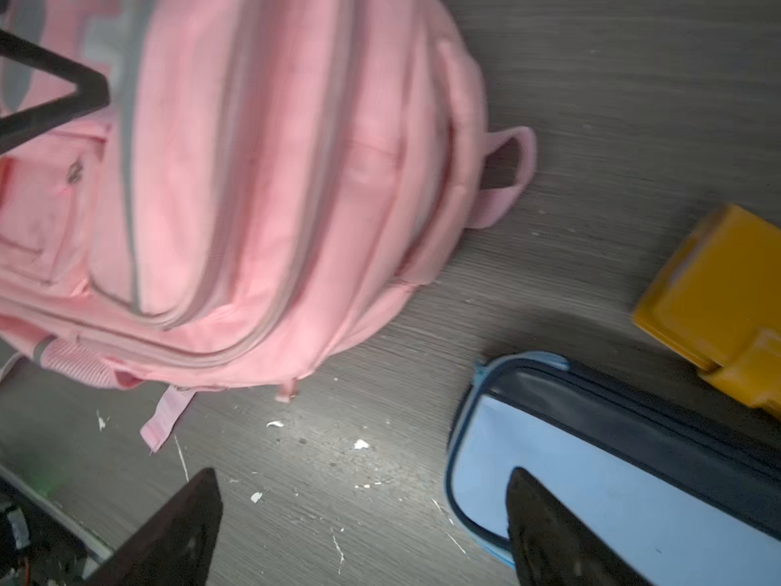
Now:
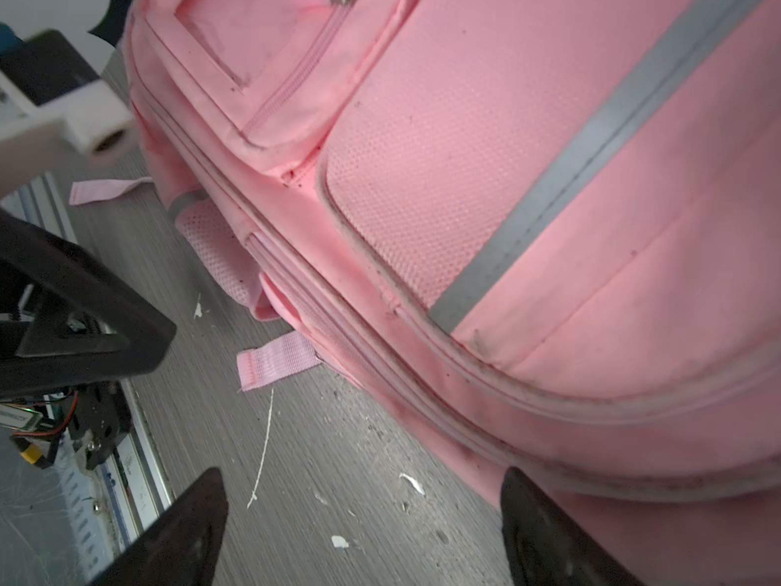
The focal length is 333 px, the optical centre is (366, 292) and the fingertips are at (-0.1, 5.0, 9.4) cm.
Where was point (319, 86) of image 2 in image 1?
[78, 231]
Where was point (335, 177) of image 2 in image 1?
[97, 274]
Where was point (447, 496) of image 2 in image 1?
[294, 415]
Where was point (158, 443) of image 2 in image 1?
[112, 543]
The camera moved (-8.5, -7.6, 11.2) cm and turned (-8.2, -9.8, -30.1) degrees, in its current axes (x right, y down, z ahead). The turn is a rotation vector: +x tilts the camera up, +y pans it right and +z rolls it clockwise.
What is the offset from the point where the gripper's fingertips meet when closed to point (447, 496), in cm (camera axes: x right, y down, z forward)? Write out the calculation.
In image 1: (294, 415)
Lens distortion: small
With the camera's turn undone = (294, 415) rotated by (8.2, 9.8, 30.1) degrees = (315, 328)
Shift in y = 328 - 496 = -168 px
Pixels from centre = 328 - 292 = 36 px
Depth = (focal length · move down - pixels from centre · move ahead) / shift = (333 · (-7.6) - 36 · 11.2) / (-168) = (-2530.8 - 403.2) / (-168) = -2934 / (-168) = 17.5 cm
Right of the camera ≈ 4.3 cm
Down from the camera ≈ 10.1 cm
From the fingertips = (right, down, depth) - fingertips = (4.3, 10.1, 17.5) - (-0.1, 5.0, 9.4) = (4.4, 5.1, 8.1) cm
Is that point where the fingertips would close? no
